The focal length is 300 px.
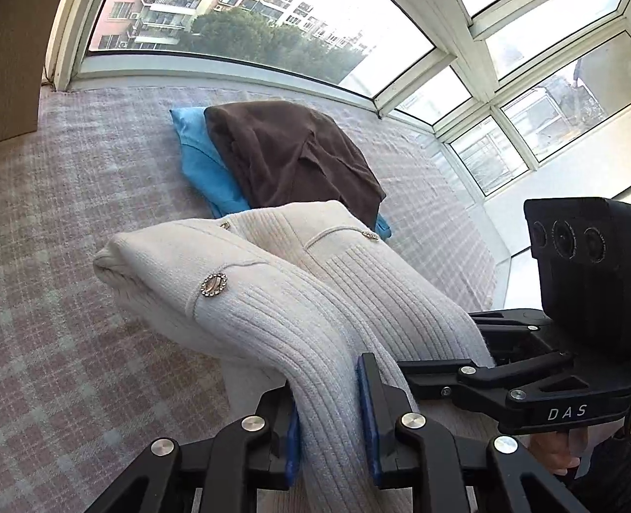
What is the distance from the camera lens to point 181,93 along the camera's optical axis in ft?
1.181

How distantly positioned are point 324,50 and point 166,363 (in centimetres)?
66.2

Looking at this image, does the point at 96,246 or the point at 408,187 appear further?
the point at 408,187

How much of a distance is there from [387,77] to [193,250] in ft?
2.909

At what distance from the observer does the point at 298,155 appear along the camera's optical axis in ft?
1.157

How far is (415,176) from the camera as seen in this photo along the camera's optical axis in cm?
79.3

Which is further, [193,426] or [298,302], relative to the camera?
[193,426]

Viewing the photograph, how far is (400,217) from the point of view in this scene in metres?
0.588

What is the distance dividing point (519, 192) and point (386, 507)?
1638 millimetres

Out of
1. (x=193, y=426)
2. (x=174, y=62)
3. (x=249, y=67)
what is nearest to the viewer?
(x=193, y=426)

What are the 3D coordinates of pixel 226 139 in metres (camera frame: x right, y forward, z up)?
(-0.104, 0.323, 0.136)

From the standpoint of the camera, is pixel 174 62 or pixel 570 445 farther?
pixel 174 62

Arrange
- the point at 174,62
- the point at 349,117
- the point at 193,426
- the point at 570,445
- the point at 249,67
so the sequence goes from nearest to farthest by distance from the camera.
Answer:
1. the point at 570,445
2. the point at 193,426
3. the point at 174,62
4. the point at 249,67
5. the point at 349,117

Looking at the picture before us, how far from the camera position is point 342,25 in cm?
50.9

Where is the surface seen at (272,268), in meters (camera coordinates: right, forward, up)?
(-0.016, 0.111, -0.004)

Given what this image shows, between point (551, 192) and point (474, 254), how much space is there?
783 millimetres

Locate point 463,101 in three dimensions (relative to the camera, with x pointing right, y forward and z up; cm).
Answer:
(70.8, 123.7, 78.8)

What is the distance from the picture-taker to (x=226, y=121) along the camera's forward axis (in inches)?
12.74

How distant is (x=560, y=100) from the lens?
1.032 metres

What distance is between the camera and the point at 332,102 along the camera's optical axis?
674 mm

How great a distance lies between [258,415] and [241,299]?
0.038 meters

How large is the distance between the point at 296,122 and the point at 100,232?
28.0 centimetres

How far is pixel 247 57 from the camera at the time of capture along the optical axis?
0.482 metres
